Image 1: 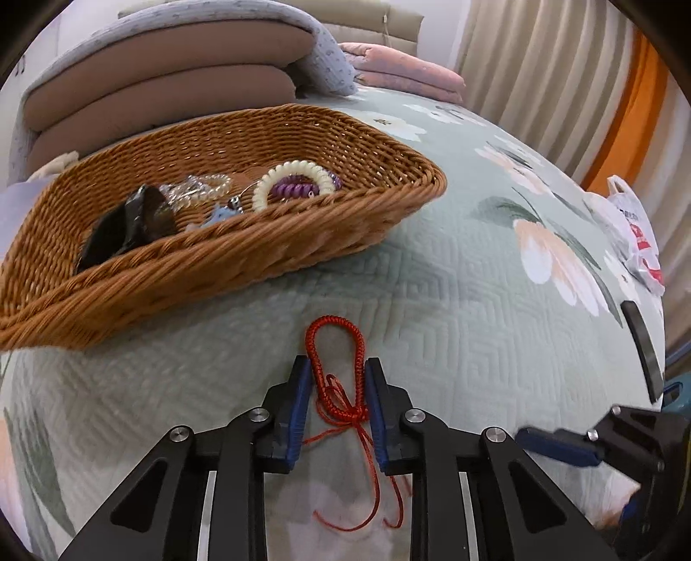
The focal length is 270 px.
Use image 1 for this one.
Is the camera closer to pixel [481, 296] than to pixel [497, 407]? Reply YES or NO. NO
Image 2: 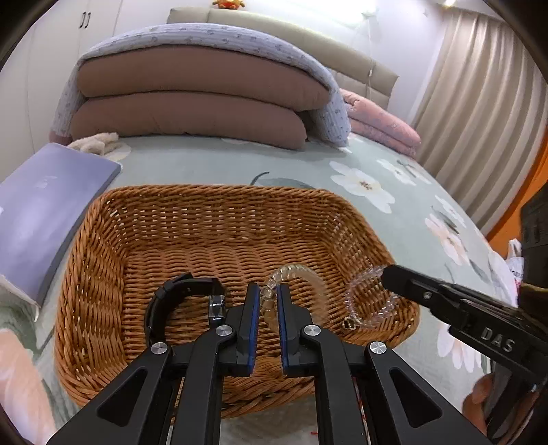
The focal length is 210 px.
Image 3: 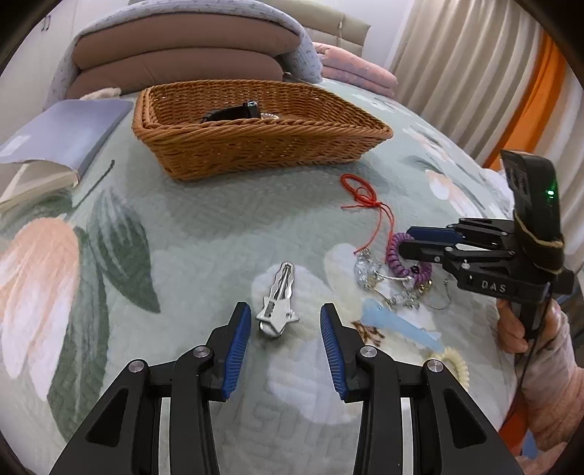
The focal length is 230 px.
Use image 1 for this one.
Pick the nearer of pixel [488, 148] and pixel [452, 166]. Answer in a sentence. I'd say pixel [452, 166].
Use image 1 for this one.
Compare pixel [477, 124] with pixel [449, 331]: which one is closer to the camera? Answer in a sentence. Pixel [449, 331] is nearer the lens.
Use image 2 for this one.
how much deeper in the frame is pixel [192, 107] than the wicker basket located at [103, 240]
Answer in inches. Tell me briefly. Just about 9.0 in.
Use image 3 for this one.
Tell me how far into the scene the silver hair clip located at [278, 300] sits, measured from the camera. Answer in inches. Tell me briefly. Close to 5.1 in.
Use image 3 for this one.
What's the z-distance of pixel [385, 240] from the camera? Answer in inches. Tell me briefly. Looks like 7.8 in.
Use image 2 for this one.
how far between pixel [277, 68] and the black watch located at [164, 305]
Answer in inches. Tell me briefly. Roughly 19.7 in.
